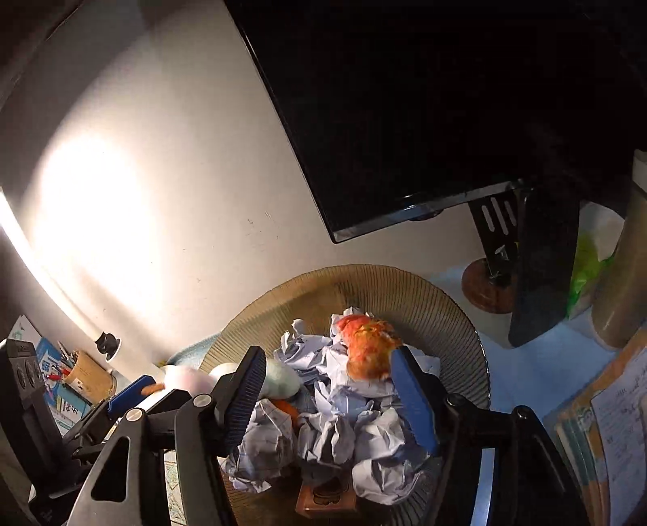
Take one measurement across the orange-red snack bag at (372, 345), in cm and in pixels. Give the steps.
True span ≈ 3.8 cm
Edge pixels: (347, 352), (400, 338)
Span in the image = √((400 − 347)² + (352 − 338)²) = 55 px
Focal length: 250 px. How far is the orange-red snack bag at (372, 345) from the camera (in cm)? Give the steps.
Depth = focal length × true span / span in the image = 250 × 3.8 / 55 = 17.3 cm
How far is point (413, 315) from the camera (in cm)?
22.1
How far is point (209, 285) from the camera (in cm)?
28.8
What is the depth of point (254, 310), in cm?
28.3
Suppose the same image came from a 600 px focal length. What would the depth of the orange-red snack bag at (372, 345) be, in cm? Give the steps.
Depth = focal length × true span / span in the image = 600 × 3.8 / 55 = 41.5 cm
